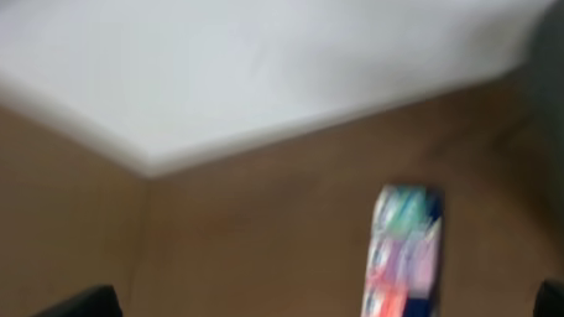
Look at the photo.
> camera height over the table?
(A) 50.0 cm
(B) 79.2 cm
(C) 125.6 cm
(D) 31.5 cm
A
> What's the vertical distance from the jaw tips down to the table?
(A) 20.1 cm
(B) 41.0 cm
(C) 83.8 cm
B
